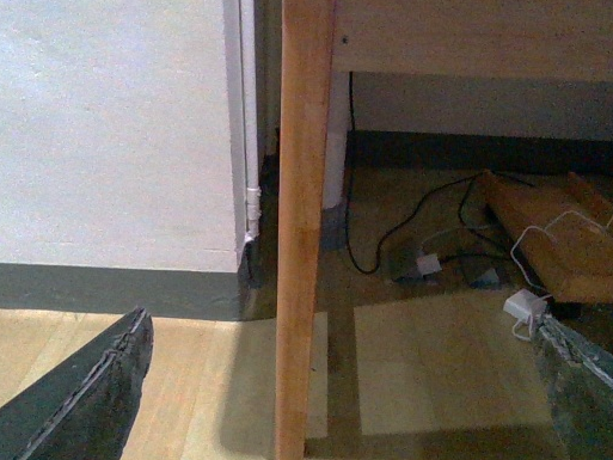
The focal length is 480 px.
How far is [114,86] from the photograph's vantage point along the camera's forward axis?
0.670 m

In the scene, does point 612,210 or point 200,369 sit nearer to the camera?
point 200,369

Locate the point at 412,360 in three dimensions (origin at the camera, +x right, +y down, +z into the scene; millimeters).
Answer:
(186, 228, 837)

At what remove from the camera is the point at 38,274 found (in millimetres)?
841

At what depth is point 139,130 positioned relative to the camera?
705 millimetres

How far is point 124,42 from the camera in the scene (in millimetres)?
638

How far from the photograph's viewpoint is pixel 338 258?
1.113 metres

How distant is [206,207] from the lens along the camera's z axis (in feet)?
2.547

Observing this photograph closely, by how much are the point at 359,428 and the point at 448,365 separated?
220 millimetres

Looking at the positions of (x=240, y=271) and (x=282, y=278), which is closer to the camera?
(x=282, y=278)

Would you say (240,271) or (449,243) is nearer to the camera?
(240,271)

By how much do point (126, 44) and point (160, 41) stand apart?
0.157 ft

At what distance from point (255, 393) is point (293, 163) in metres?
0.485

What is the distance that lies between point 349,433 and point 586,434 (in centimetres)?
66.2

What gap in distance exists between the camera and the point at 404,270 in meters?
1.084

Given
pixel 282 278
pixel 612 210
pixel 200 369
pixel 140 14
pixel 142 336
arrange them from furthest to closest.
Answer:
1. pixel 612 210
2. pixel 200 369
3. pixel 140 14
4. pixel 282 278
5. pixel 142 336

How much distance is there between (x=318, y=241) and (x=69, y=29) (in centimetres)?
46.5

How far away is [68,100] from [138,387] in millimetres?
697

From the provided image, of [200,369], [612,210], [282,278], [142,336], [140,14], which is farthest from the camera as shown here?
[612,210]

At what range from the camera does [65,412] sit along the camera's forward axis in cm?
7.0

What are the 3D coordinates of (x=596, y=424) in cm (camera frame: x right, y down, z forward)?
(5.1, 3.4, 8.3)

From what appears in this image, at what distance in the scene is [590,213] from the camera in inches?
42.27

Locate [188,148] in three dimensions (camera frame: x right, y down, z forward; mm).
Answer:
(-180, -124, 723)
